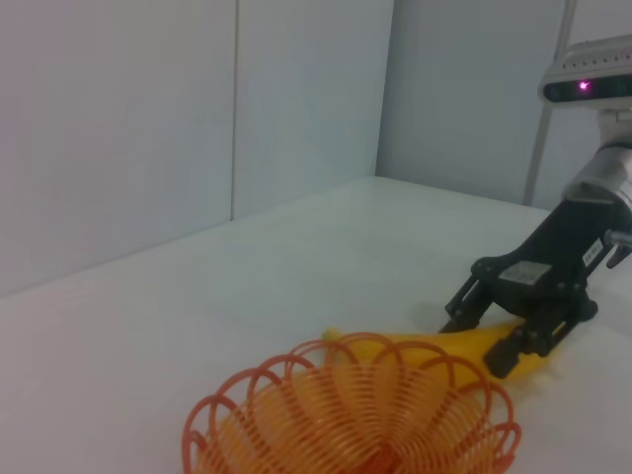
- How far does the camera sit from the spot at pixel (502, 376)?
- Approx. 40.5cm
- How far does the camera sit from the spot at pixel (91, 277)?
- Approx. 54.3cm
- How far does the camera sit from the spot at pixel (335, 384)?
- Approx. 33.7cm
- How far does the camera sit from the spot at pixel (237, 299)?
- Approx. 52.3cm
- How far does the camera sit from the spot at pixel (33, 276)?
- Approx. 51.4cm
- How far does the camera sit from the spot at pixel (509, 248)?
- Approx. 71.7cm
